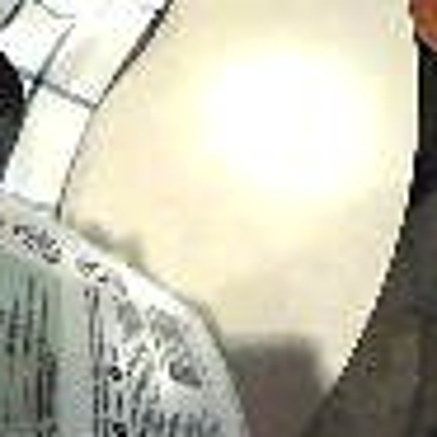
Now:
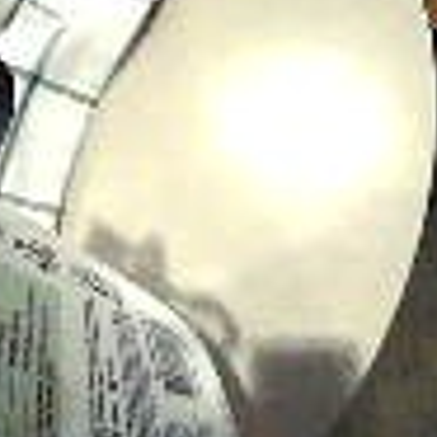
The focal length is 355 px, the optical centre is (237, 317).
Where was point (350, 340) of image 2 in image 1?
[327, 340]
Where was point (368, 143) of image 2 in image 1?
[353, 160]
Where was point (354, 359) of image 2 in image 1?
[331, 358]
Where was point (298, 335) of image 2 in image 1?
[280, 334]
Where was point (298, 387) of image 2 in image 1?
[278, 384]
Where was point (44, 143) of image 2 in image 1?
[44, 144]
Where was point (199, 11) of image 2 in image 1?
[201, 20]
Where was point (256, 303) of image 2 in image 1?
[242, 303]
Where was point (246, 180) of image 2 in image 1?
[239, 189]
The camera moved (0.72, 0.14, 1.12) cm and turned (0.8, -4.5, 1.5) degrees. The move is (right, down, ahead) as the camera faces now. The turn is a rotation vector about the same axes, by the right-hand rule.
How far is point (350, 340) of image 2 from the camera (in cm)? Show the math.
Match in image 1: (327, 340)
Lens distortion: small
With the camera's turn undone = (327, 340) rotated by (-0.8, 4.5, -1.5) degrees = (358, 343)
Shift in x = 358 − 350 = 8 px, too small to triangulate
Depth by eye ≈ 13.2 cm
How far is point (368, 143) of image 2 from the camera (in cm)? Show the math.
Match in image 1: (353, 160)
Lens distortion: too large to triangulate
Depth by eye ≈ 11.7 cm
